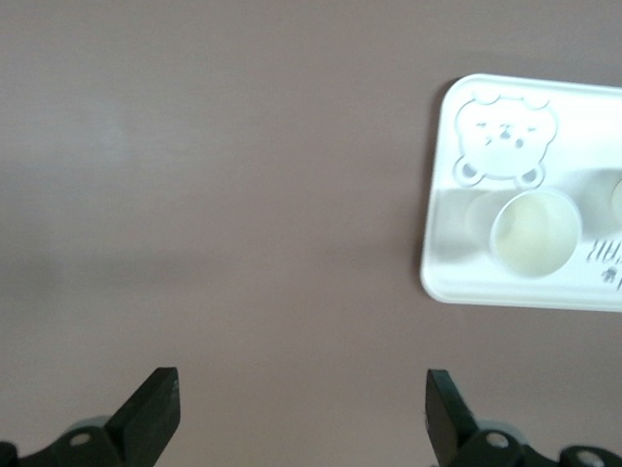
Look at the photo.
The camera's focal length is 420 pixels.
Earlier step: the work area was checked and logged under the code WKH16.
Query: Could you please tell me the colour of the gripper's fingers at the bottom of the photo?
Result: Black
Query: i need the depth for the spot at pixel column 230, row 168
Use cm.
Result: 40.3
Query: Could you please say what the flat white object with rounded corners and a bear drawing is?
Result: It is a tray with a cartoon bear on it.
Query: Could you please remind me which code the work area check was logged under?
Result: The work area check was logged under the code WKH16.
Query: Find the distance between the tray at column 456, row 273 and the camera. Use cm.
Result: 42.4
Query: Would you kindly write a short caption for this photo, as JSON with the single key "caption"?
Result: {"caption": "A robot gripper above a plain surface, with items partly in view at the right"}
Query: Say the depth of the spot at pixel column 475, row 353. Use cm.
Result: 44.5
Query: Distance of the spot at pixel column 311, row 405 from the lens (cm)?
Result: 45.3
